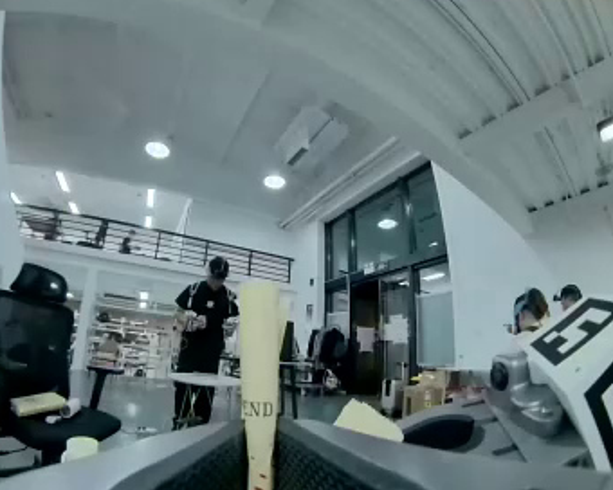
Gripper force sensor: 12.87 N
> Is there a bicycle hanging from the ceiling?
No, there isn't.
> Would you say the spot at (262, 352) sits under 0.2 meters away from the camera?
yes
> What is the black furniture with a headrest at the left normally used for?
Sitting on, usually at a desk.
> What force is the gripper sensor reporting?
12.87 N
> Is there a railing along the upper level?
Yes, a dark railing runs along the upper level.
> Between the spot at (35, 370) and the point at (496, 323), which is at greater depth?
the point at (496, 323)
